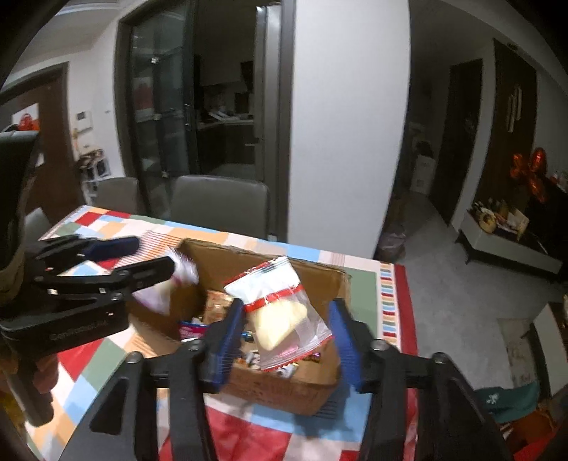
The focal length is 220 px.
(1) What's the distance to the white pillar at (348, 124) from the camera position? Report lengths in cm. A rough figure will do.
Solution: Looking through the camera, the white pillar at (348, 124) is about 98 cm away.
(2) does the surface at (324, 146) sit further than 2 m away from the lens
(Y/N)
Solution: N
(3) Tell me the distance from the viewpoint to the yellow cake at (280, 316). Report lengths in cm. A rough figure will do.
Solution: The estimated depth of the yellow cake at (280, 316) from the camera is 12 cm.
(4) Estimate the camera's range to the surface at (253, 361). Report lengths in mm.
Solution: The estimated depth of the surface at (253, 361) from the camera is 286 mm.
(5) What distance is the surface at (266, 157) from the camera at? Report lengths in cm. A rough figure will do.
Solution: The z-distance from the camera to the surface at (266, 157) is 144 cm.
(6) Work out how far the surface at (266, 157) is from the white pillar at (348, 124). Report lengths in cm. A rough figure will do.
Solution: As the crow flies, the surface at (266, 157) to the white pillar at (348, 124) is 65 cm.
